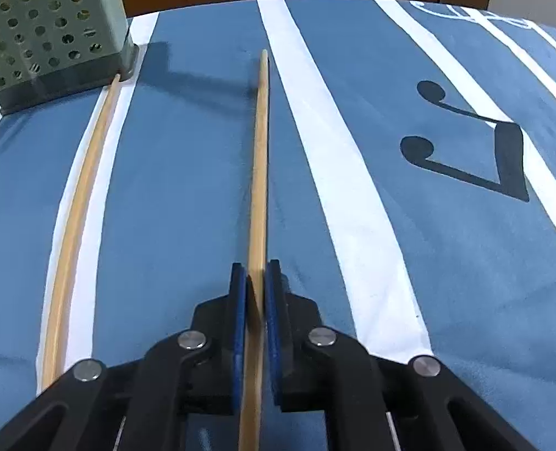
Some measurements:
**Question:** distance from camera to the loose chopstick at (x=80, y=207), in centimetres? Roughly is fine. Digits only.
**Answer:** 15

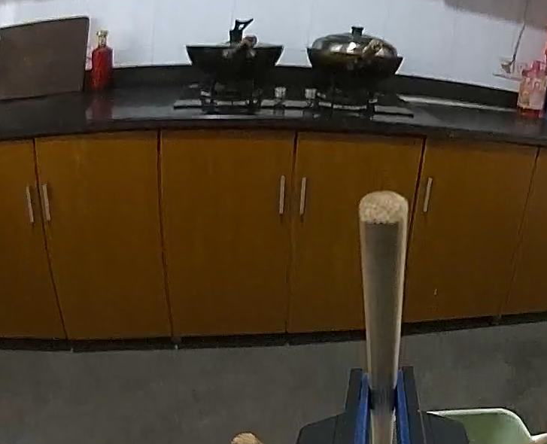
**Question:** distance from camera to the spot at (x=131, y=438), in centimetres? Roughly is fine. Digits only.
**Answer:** 113

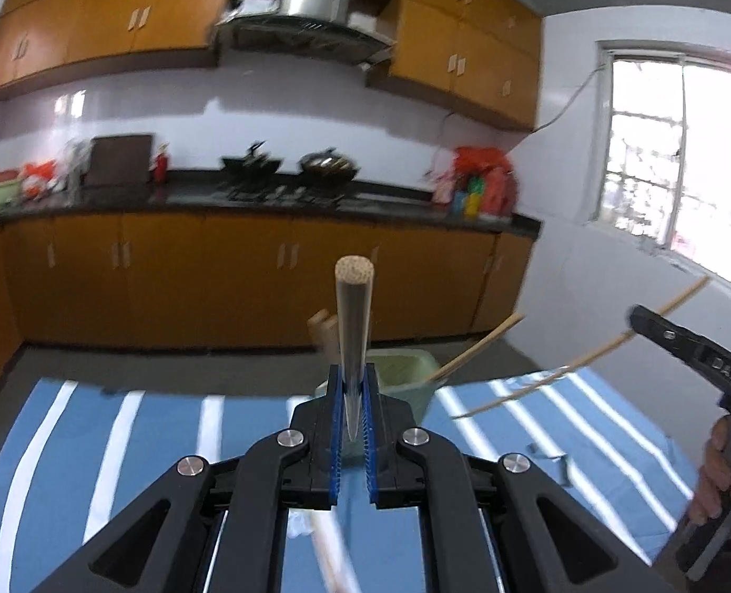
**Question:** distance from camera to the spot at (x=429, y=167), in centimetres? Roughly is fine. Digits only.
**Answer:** 205

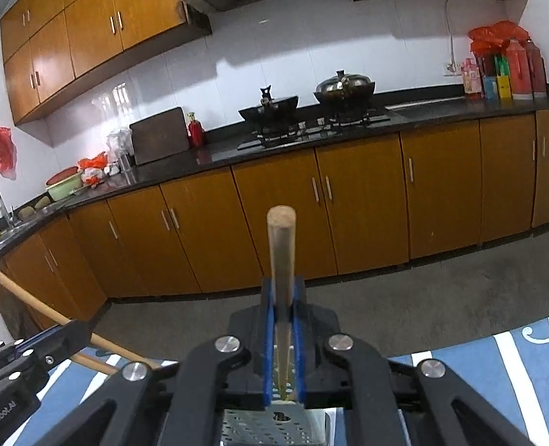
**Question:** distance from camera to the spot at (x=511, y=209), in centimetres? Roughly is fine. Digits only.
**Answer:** 122

